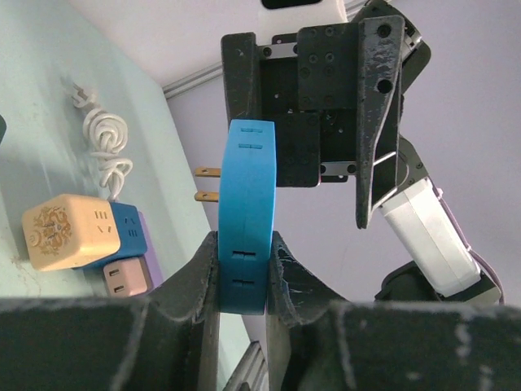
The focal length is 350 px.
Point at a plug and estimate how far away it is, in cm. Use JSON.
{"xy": [127, 277], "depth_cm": 36.8}
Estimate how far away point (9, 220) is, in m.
0.310
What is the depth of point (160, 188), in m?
0.683
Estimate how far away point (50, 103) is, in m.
0.434
